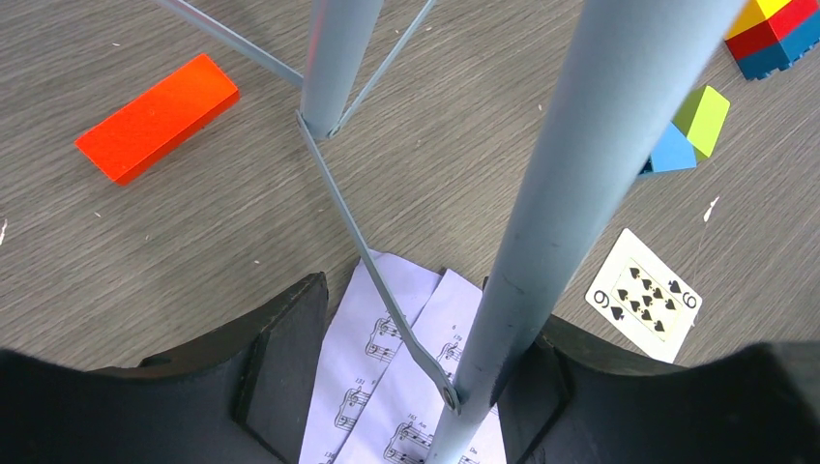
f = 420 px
### Range to the orange bar? Measure in m.
0.204 m

### How long is the orange bar from one end to the other? Measure in m.
0.075 m

